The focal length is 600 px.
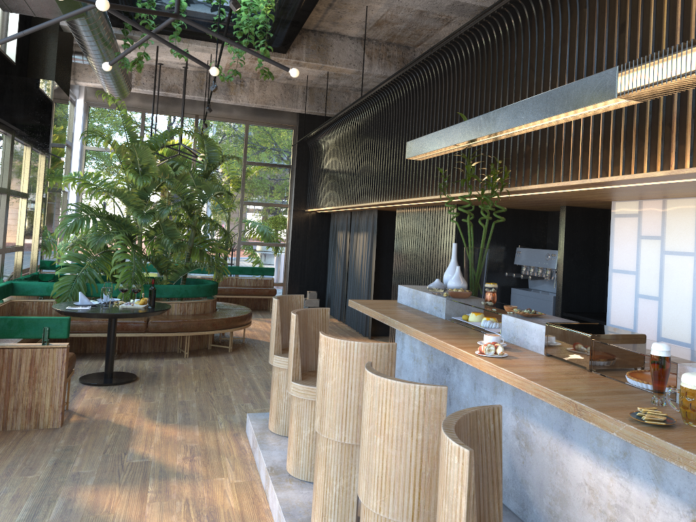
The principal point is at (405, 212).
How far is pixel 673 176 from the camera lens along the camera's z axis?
10.5 feet

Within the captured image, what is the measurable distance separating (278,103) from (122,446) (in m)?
8.19

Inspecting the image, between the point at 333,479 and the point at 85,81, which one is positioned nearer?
the point at 333,479

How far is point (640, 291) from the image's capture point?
4.79 m

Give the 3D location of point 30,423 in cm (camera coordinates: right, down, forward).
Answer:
(-285, 161, 460)

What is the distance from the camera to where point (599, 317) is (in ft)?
19.0

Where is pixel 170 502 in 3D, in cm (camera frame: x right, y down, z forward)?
(-137, 169, 352)

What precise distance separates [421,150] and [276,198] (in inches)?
313

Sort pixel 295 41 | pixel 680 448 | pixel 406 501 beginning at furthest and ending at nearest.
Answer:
pixel 295 41 → pixel 406 501 → pixel 680 448

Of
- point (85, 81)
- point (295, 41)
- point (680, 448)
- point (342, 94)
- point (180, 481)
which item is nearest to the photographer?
point (680, 448)

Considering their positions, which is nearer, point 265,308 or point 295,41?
point 295,41

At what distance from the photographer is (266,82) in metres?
11.5

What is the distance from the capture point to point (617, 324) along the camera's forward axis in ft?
16.4

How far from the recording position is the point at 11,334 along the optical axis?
4594mm

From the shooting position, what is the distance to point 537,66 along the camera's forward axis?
14.8ft

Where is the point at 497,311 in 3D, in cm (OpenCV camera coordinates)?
(56, 60, 369)

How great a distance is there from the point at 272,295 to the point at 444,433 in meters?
10.5

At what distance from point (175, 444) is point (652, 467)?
3440mm

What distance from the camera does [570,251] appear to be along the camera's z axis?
609 centimetres

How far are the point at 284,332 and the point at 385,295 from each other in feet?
16.8

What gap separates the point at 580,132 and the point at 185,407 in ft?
13.4

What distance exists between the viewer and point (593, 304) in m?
6.18

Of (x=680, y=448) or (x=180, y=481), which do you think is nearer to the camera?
(x=680, y=448)
